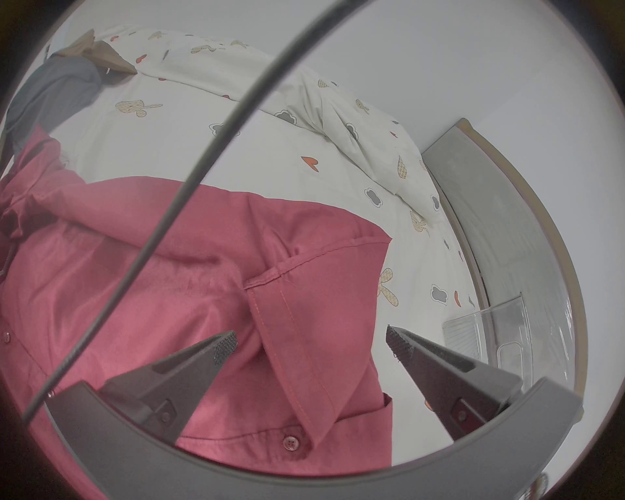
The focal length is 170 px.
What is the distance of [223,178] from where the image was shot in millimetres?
164

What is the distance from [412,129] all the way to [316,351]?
1127mm

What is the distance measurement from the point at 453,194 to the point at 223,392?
0.997 meters

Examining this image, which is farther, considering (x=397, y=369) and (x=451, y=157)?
(x=451, y=157)

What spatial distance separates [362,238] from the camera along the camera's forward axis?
0.192 m

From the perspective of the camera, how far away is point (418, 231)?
348 millimetres

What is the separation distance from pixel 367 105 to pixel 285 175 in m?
0.748

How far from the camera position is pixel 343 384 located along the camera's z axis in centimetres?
10.5

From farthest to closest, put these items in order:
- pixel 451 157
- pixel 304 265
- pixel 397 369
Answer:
pixel 451 157 > pixel 397 369 > pixel 304 265

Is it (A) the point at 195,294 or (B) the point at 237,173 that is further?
(B) the point at 237,173

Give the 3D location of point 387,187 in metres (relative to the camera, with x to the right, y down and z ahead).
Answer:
(0.169, -0.139, 0.346)

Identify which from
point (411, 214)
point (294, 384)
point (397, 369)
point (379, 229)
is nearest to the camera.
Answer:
point (294, 384)

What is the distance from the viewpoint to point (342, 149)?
320 mm

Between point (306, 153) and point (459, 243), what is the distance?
2.316 feet

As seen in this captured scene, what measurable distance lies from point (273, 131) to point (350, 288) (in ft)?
0.934

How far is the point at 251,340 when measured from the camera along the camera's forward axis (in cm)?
9.6

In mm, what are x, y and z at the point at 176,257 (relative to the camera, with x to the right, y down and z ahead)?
(-91, 5, 95)

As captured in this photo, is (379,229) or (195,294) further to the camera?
(379,229)

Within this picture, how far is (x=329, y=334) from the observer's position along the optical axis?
11.8 cm

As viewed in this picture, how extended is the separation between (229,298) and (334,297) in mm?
79

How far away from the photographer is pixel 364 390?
0.113 meters

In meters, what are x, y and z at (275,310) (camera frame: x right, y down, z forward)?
(-0.024, 0.040, 0.109)

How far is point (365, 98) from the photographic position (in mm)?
619
